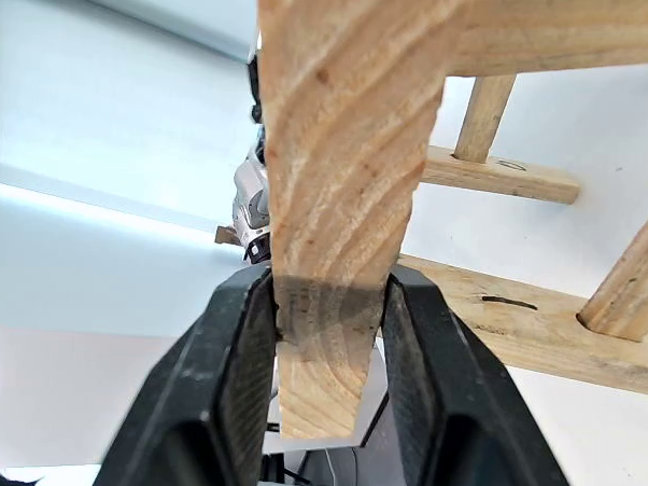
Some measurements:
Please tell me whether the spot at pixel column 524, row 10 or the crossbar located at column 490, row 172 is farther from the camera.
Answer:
crossbar located at column 490, row 172
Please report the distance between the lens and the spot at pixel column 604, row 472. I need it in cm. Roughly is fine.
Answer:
21
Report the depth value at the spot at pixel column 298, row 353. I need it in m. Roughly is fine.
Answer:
0.10
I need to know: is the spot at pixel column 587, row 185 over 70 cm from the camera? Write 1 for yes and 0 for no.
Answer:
0
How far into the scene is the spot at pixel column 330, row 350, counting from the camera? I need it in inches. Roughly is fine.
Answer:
4
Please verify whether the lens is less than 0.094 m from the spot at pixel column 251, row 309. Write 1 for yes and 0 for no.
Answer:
1
